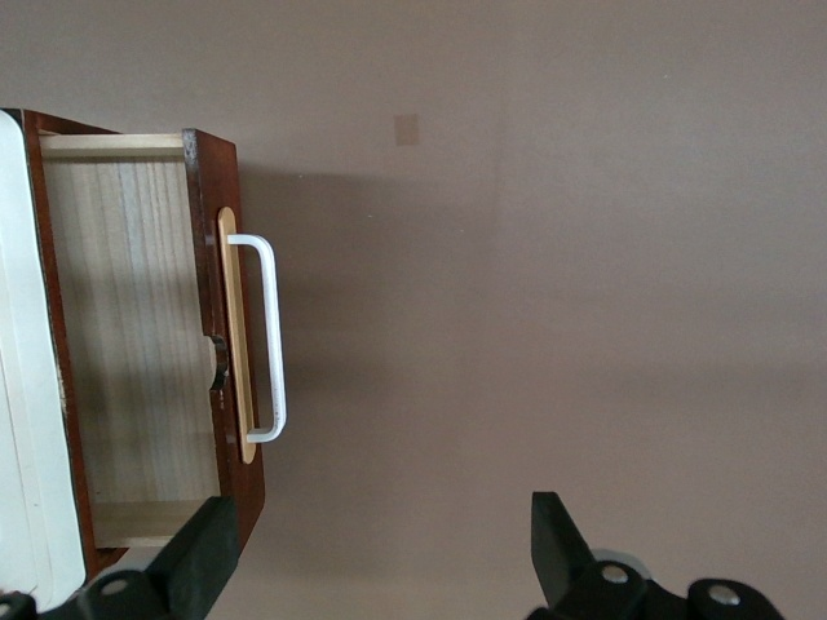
Centering the tool tip on the white loop handle at (256, 435) calls for a sideways translation of 11.8cm to the left.
The along-axis distance from the fingertips to the white loop handle at (256, 435) works out to 23.5cm.
